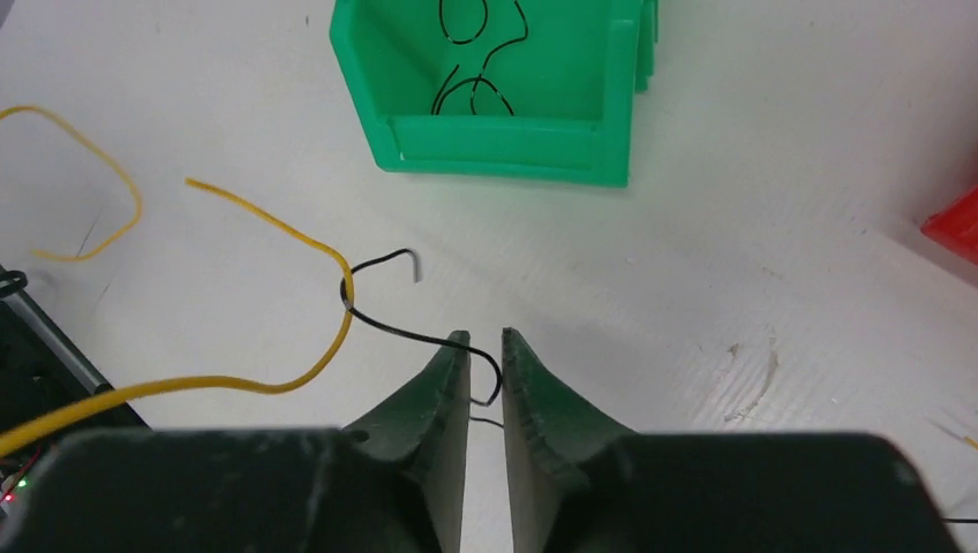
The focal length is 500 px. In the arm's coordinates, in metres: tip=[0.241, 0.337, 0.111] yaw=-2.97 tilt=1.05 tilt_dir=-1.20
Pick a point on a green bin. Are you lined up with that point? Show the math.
Green bin: at (569, 74)
Going straight down, the gripper lands at: (554, 343)
Gap right in the picture ≈ 0.013 m
Gap up in the picture ≈ 0.132 m
Picture right, in the arm's axes = (cos(yaw), sin(yaw)) = (cos(-2.97), sin(-2.97)) = (-0.985, -0.171)
Picture up, in the arm's axes = (-sin(yaw), cos(yaw)) = (0.171, -0.985)
Move = gap right × picture right + gap up × picture up = 0.013 × (-0.985, -0.171) + 0.132 × (0.171, -0.985) = (0.010, -0.132) m
New position = tip + move = (0.241, 0.337) + (0.010, -0.132) = (0.251, 0.205) m
Length of the move = √(0.010² + (-0.132)²) = 0.132 m
Lined up (within 0.02 m)? 0.132 ≥ 0.02, so no
